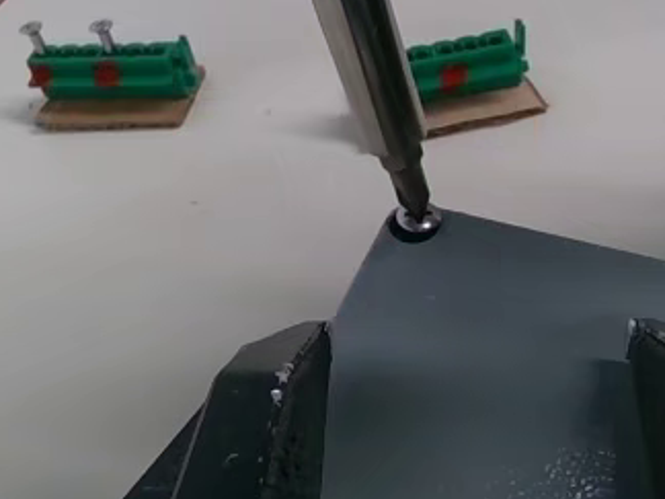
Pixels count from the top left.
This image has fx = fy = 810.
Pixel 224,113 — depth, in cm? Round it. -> roughly 24cm
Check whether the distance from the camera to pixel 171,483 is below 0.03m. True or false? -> false
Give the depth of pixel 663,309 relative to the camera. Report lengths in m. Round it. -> roughly 0.11m
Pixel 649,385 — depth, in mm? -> roughly 90mm
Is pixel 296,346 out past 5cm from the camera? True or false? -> true
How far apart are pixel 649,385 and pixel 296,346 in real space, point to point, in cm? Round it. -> roughly 4cm
